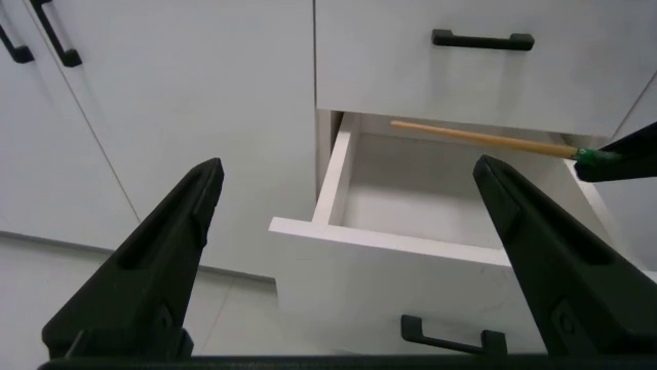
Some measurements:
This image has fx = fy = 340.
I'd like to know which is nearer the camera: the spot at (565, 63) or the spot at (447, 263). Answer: the spot at (447, 263)
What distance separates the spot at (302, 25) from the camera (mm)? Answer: approximately 389 millimetres
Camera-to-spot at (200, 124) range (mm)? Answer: approximately 506 millimetres
